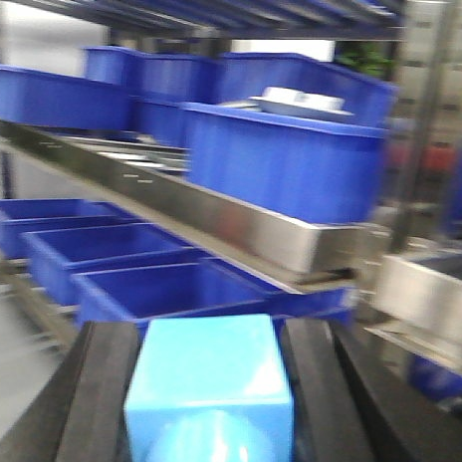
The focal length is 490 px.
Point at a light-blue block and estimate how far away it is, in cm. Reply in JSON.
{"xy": [209, 412], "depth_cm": 8.8}
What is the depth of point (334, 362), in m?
0.100
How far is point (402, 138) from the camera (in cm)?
70.8
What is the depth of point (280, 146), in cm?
78.4
